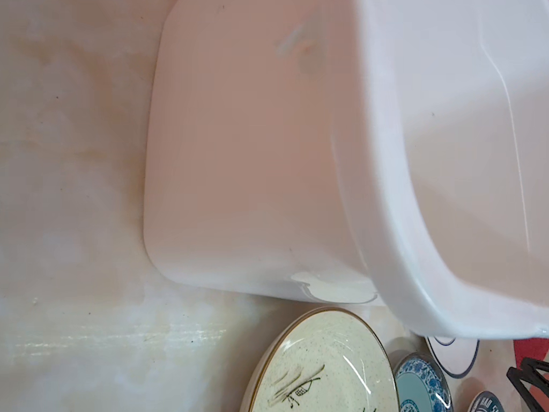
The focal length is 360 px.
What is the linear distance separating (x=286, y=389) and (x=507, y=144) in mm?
295

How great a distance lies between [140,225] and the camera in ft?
0.720

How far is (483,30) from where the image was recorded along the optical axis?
300 mm

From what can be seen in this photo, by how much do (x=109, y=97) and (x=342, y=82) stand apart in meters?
0.189

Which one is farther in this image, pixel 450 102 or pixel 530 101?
pixel 450 102

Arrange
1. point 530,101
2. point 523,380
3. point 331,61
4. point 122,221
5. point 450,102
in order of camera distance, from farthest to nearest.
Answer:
point 523,380, point 450,102, point 530,101, point 122,221, point 331,61

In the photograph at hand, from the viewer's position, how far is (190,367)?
22.1cm

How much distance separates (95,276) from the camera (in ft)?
0.642

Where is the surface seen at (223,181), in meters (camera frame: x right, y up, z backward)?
(-0.021, 0.009, -0.146)

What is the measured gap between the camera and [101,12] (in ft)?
0.762

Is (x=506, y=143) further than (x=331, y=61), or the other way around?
(x=506, y=143)

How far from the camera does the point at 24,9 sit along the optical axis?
203 mm

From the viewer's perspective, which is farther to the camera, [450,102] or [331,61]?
[450,102]

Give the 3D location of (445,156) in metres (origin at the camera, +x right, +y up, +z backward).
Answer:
(0.186, 0.048, -0.394)

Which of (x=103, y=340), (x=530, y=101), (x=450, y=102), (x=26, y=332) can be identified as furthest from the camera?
(x=450, y=102)

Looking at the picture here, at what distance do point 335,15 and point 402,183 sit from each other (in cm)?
3.8

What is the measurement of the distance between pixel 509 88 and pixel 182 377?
1.204ft

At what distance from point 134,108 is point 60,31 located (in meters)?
0.052

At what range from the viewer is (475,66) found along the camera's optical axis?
1.102ft

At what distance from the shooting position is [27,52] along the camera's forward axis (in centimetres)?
19.9

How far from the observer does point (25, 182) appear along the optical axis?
18.5 centimetres

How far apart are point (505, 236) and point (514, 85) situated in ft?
0.434

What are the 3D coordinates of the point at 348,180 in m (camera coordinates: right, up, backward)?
(0.015, 0.005, -0.076)
